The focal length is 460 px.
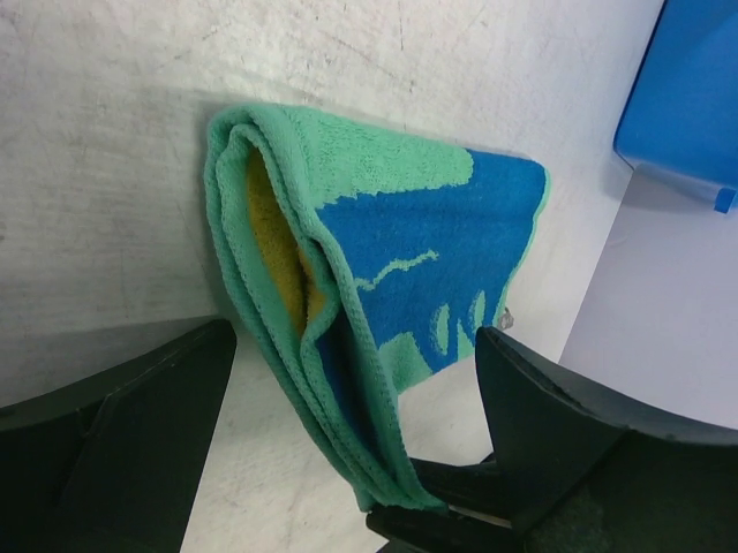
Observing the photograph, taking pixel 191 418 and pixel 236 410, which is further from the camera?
pixel 236 410

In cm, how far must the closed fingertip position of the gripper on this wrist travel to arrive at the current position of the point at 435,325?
11.1

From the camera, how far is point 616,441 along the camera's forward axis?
64mm

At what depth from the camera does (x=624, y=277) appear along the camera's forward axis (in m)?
0.690

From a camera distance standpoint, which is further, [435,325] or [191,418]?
[435,325]

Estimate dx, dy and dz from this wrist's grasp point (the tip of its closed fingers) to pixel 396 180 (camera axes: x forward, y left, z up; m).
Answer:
(0.023, -0.016, 0.056)

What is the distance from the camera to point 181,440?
11.2 cm

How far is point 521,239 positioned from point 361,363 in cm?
22.5

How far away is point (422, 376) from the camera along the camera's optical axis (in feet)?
0.847

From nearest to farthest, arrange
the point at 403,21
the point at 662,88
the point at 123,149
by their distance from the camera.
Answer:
1. the point at 123,149
2. the point at 403,21
3. the point at 662,88

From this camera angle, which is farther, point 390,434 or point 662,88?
point 662,88

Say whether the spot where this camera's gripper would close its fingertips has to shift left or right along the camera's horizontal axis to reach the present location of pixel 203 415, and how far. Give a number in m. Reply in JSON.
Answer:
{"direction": "left", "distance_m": 0.040}

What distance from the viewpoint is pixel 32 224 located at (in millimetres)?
100

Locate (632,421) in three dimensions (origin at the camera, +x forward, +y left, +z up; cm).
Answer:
(7.2, -4.3, -2.2)

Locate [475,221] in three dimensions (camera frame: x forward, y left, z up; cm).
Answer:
(24.6, -5.9, 3.3)

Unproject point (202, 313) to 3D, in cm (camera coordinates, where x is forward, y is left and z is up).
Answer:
(14.4, 5.2, -1.0)

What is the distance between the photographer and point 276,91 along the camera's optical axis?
136 mm

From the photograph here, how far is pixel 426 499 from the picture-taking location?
0.123 m

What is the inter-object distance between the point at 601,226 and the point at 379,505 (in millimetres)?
565

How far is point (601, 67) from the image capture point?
364 mm

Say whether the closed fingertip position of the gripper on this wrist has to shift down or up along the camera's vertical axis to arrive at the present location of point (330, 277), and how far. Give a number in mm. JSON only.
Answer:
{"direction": "up", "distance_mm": 18}

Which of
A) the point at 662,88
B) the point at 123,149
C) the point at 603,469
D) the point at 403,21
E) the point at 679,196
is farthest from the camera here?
the point at 679,196

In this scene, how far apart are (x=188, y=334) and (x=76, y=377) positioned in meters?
0.030

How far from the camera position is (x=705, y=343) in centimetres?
63.7

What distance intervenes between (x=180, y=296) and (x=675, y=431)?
0.124 meters

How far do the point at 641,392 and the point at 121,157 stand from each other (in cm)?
77.7

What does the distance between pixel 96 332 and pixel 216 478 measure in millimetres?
88
